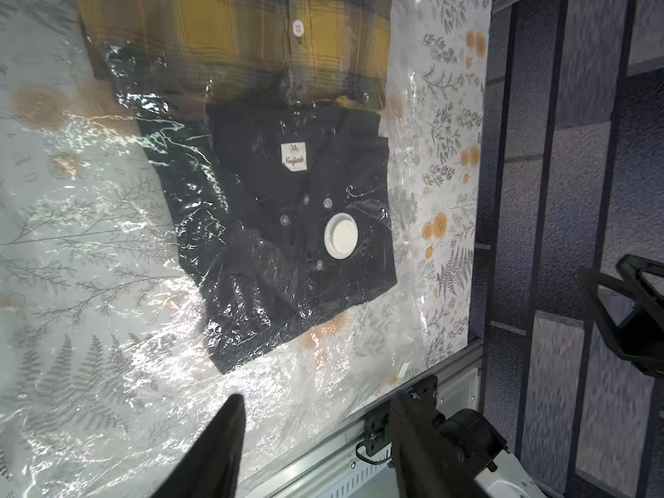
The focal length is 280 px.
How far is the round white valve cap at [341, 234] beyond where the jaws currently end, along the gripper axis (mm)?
243
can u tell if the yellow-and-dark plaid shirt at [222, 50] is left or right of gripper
left
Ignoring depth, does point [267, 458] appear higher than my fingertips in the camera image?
no
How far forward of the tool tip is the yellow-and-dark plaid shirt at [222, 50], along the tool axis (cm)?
21.0
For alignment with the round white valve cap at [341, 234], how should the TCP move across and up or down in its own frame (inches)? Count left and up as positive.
-1.3, -2.0
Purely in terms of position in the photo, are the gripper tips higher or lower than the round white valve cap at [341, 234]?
lower
